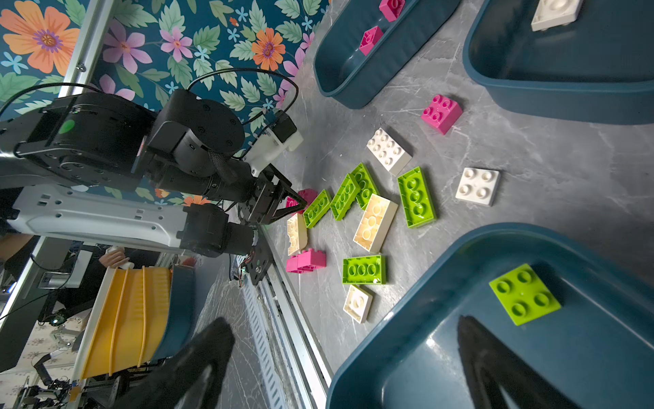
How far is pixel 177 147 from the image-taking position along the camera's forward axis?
23.0 cm

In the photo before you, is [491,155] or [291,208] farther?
[291,208]

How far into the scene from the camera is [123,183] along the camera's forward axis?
236 millimetres

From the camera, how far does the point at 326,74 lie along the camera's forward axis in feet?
1.438

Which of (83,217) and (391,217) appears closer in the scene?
(391,217)

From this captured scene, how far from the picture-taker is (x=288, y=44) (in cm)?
69.4

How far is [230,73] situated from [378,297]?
684 mm

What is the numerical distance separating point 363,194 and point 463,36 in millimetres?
228

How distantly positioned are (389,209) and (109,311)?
766 millimetres

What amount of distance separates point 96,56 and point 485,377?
0.787 m

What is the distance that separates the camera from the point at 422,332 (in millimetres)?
223

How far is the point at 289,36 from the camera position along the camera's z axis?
27.06 inches

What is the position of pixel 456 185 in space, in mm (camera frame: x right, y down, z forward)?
(125, -12, 248)

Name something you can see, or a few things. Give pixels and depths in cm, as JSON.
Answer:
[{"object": "square green brick", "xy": [524, 294], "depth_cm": 16.8}]

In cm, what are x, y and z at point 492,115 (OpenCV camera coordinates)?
(16.0, -8.1, 24.2)

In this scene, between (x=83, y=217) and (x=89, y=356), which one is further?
(x=89, y=356)

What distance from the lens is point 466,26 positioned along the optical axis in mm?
296

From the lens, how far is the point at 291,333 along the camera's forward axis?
364mm
